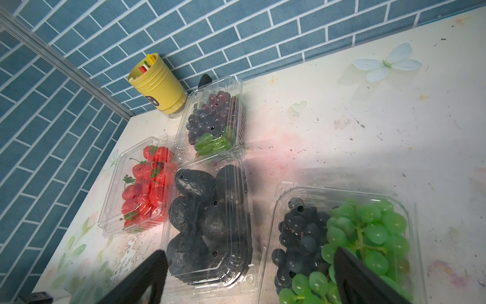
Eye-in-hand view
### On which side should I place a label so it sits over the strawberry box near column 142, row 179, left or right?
left

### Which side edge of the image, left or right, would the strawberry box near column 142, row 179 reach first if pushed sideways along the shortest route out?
left

